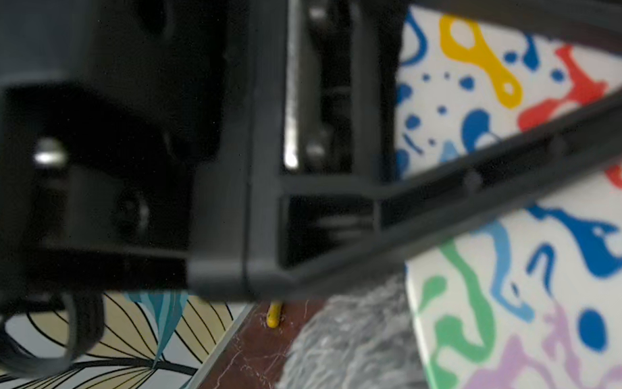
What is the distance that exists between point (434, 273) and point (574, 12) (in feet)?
0.158

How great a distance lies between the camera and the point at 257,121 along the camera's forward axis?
68 mm

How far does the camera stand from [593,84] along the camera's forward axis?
2.85 inches

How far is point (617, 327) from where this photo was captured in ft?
0.205

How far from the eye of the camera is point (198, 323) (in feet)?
1.960

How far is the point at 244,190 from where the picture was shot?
67mm

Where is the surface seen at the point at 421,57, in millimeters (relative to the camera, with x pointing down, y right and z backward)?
(-25, 21, -84)

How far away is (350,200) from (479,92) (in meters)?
0.033

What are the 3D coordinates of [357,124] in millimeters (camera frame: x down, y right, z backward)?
(-11, 8, -74)

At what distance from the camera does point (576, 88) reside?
0.240 ft

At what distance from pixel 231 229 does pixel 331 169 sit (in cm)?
1.7

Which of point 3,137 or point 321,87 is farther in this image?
point 321,87

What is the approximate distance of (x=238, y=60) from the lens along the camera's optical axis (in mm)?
71

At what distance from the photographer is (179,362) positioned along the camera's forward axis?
588mm

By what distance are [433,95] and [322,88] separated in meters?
0.021

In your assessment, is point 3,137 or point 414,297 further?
point 414,297

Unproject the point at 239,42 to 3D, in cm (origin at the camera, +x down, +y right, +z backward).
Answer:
(-2.2, -1.0, -7.2)

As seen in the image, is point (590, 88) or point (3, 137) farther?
point (590, 88)

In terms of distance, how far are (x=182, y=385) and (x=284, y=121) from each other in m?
0.591

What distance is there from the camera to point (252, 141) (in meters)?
0.068

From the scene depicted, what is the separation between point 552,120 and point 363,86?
0.102 feet
